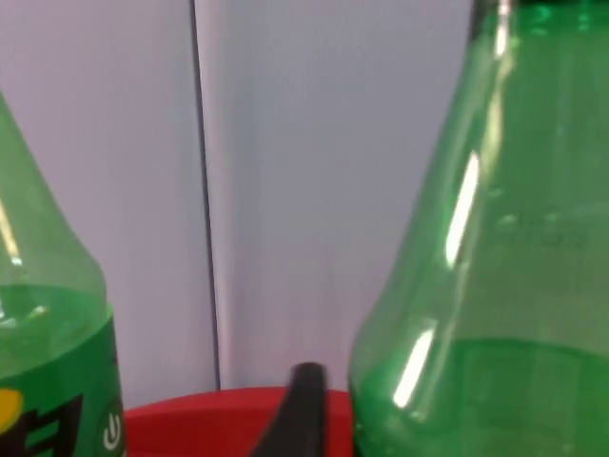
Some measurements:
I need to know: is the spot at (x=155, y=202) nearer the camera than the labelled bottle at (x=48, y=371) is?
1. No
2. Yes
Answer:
1.
